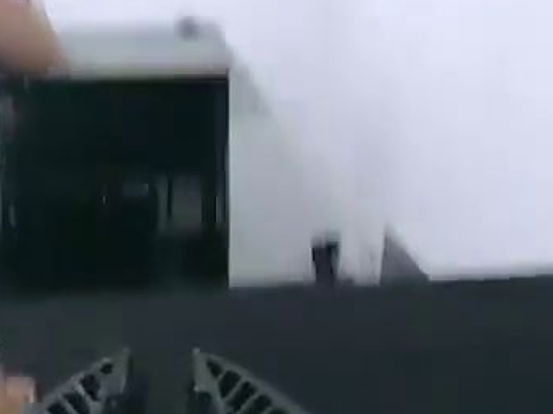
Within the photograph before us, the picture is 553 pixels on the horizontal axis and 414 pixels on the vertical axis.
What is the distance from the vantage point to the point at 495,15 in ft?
2.914

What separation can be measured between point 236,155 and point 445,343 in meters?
1.430

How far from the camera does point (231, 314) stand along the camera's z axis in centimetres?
41.9

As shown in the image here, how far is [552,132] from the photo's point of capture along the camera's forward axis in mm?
816

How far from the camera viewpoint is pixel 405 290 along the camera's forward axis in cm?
43.0

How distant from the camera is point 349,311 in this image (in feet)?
1.349

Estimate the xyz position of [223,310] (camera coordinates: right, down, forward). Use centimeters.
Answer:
(-3.1, 6.1, 42.6)

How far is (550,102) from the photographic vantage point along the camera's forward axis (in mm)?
811

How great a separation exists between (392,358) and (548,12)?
1.794ft

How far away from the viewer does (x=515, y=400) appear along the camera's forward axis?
339 mm

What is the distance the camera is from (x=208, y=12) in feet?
5.592

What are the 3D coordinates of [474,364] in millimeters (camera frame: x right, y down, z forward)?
(96, 77, 364)

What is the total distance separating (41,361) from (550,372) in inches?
10.09

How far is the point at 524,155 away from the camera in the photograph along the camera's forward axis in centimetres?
87.2

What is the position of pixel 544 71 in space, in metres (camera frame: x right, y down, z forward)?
(0.282, -0.142, 0.812)
